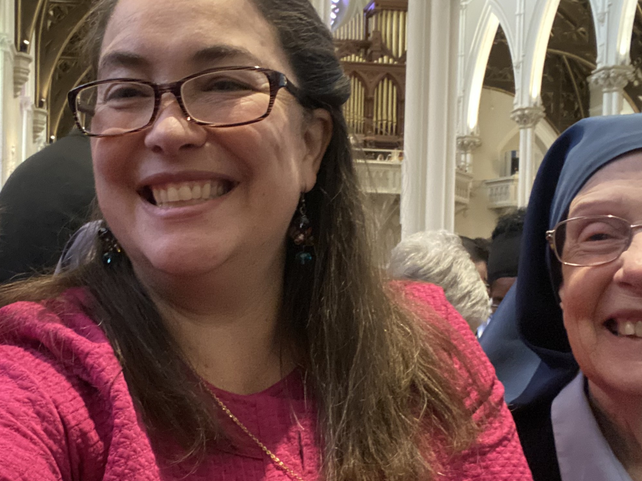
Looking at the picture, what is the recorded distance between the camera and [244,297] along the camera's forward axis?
1.18 m

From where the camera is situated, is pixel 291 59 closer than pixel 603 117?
Yes

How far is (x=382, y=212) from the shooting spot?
5.05ft

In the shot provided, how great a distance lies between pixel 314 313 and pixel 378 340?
0.10 metres

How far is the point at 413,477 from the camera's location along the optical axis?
3.41 ft

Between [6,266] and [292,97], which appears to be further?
[6,266]

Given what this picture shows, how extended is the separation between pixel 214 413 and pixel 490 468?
0.37m

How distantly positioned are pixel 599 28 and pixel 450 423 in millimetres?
16744

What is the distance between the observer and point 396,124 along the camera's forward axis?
1962 cm

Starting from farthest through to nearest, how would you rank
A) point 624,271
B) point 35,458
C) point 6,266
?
point 6,266 > point 624,271 > point 35,458

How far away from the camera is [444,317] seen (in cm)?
133

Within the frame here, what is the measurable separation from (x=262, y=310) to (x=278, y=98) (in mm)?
285

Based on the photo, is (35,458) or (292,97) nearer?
(35,458)

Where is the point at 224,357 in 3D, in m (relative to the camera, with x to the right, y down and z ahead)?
(-0.13, 0.15, 1.15)

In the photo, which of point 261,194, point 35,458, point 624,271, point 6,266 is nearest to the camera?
point 35,458

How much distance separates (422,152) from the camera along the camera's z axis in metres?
8.13

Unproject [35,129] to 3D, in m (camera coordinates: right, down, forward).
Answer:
(-6.48, -2.52, 19.80)

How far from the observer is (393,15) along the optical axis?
2067 centimetres

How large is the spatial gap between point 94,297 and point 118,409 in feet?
0.69

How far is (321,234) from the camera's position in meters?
1.31

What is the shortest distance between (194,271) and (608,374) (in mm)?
698

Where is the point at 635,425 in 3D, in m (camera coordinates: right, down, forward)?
(0.50, 0.30, 1.46)

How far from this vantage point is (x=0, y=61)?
14060 mm
